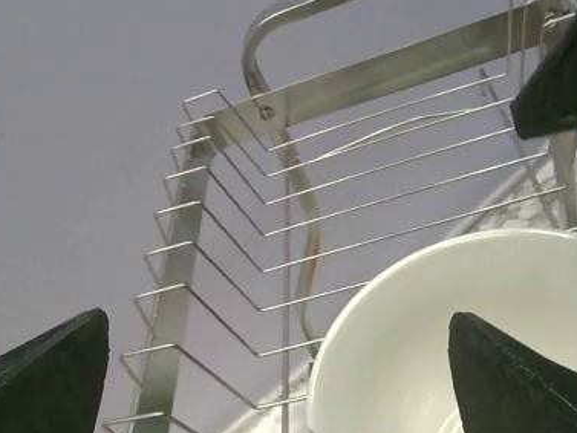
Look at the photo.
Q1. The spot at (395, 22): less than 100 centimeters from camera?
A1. Yes.

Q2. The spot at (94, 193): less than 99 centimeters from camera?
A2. Yes.

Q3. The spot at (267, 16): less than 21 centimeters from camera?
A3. No.

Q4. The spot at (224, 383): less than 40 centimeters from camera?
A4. No.

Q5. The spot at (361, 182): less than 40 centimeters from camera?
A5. No.

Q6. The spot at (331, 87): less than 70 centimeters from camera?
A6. Yes.

